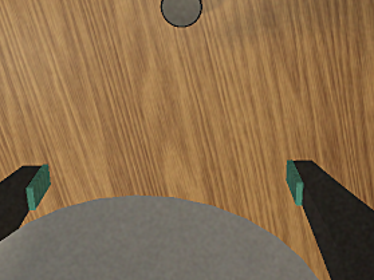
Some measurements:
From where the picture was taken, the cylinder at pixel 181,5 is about 0.218 meters away.
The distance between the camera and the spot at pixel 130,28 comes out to 0.249 meters.
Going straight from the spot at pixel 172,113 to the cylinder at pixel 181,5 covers 0.074 meters.
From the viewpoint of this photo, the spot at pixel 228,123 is 0.273 meters away.
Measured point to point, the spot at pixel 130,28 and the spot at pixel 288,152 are 0.126 meters apart.
